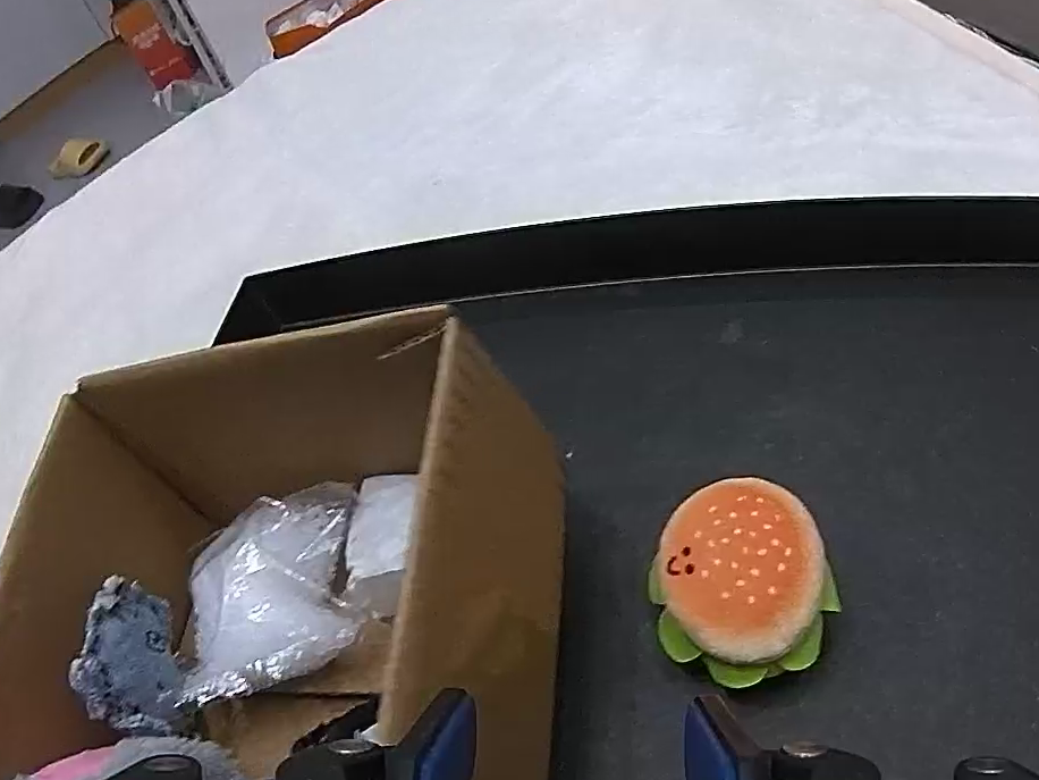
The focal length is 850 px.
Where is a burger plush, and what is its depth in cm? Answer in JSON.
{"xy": [740, 580], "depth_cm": 23.2}
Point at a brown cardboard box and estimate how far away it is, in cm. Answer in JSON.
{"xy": [154, 458], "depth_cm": 28.3}
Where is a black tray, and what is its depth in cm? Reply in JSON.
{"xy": [1011, 407], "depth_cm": 27.0}
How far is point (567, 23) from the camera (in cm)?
50.4
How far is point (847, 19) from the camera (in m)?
0.425
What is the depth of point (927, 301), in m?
0.302
